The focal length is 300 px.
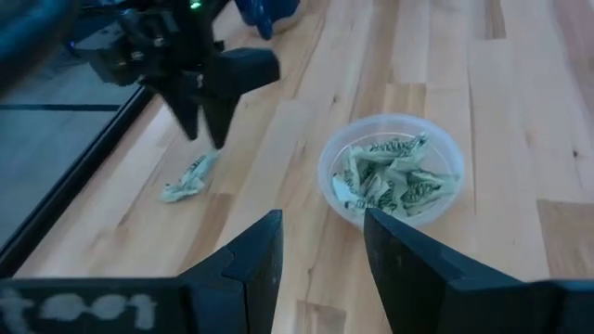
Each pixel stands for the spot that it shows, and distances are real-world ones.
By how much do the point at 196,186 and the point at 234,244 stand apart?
266 millimetres

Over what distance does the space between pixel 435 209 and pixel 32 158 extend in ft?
8.948

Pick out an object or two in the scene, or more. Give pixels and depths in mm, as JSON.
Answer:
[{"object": "cup", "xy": [393, 171], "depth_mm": 226}]

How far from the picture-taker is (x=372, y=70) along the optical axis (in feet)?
1.265

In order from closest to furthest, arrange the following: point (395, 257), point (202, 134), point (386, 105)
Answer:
point (395, 257), point (386, 105), point (202, 134)

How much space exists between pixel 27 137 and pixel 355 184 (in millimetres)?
2965

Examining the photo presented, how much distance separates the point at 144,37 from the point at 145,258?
20.3cm

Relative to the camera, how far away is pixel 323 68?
413 mm

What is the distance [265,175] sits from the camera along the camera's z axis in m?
0.322

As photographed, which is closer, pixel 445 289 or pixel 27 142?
pixel 445 289

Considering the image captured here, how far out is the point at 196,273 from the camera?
0.062m

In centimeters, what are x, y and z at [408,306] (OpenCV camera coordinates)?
(2.7, 3.4, 7.4)

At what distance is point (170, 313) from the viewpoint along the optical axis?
3.5 cm

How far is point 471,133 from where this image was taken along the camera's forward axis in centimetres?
29.0

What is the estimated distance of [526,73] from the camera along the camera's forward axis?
0.318m

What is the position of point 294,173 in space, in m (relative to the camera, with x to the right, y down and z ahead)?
(-0.005, 0.004, 0.313)

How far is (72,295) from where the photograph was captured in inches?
1.35

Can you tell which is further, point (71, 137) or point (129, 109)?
point (71, 137)
